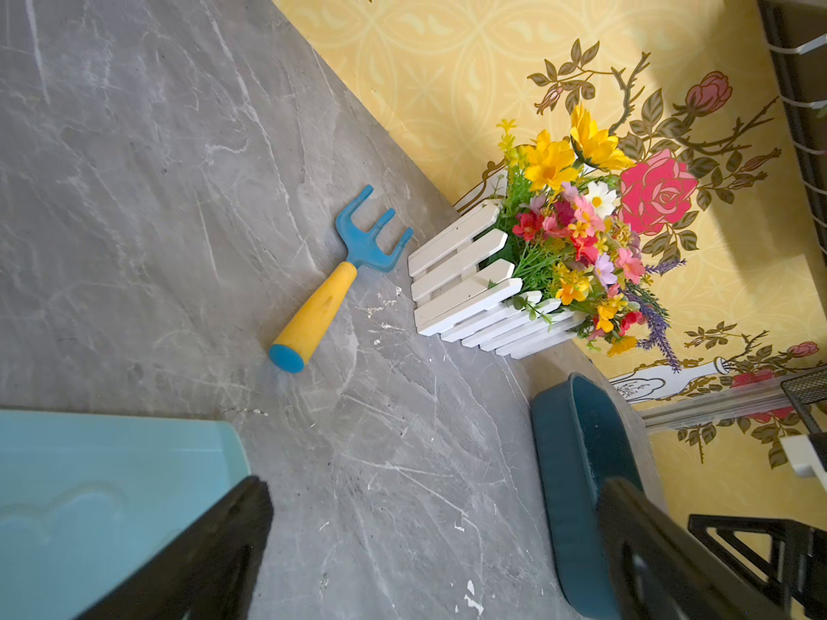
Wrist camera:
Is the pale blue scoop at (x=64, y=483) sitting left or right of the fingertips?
left
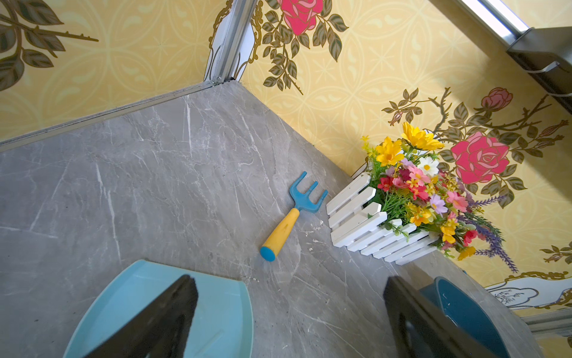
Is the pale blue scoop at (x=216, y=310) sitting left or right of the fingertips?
left
